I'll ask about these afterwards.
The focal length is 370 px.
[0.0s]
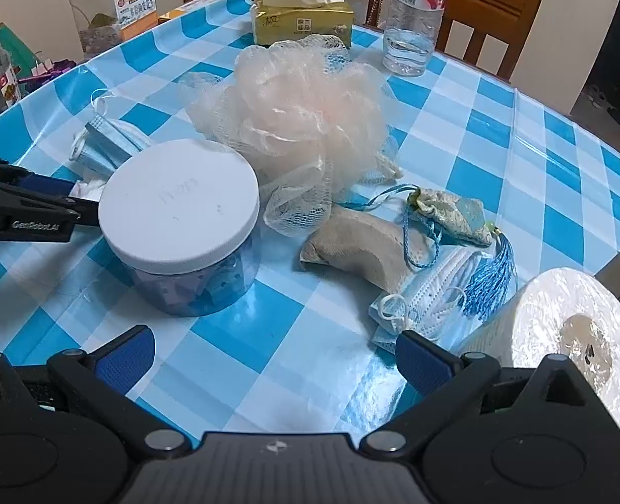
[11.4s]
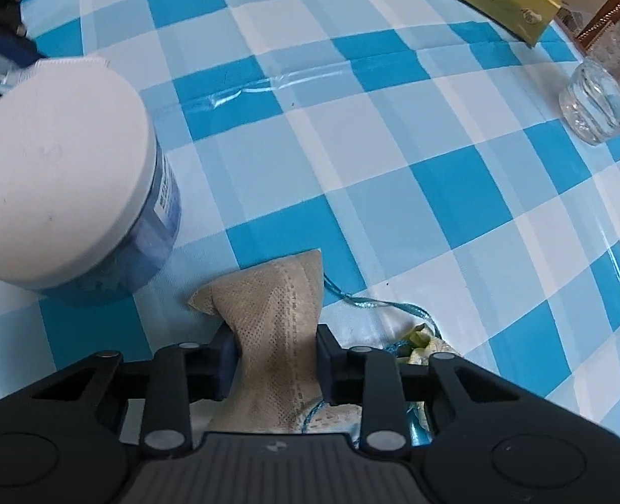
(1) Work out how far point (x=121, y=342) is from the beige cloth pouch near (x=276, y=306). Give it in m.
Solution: It comes to 0.095 meters.
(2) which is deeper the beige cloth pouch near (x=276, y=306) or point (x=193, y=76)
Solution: That would be point (x=193, y=76).
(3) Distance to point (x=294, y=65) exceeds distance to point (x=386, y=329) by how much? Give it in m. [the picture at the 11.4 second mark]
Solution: Estimated 0.037 meters.
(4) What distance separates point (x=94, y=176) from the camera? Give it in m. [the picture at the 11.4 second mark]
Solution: It's 0.116 meters away.
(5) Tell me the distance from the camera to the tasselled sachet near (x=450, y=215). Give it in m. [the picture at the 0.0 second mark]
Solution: Close to 0.285 meters.
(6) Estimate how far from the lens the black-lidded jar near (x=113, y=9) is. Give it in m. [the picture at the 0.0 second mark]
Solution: 0.346 meters or so.
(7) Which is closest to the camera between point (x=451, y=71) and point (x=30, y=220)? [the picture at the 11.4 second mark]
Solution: Point (x=30, y=220), I think.
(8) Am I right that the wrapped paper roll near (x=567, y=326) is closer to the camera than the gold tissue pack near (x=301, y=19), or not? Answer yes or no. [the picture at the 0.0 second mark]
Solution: yes
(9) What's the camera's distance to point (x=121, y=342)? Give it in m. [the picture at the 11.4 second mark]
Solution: Somewhere near 0.168 meters.
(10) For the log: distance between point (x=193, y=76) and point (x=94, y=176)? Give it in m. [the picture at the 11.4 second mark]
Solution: Estimated: 0.128 meters.
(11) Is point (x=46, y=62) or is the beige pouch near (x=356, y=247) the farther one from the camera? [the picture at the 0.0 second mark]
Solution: Point (x=46, y=62) is further away.
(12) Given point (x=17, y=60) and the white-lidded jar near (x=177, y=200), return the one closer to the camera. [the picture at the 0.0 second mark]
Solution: It looks like the white-lidded jar near (x=177, y=200) is nearer.
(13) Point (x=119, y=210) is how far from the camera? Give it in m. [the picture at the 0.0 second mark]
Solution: Roughly 0.199 meters.
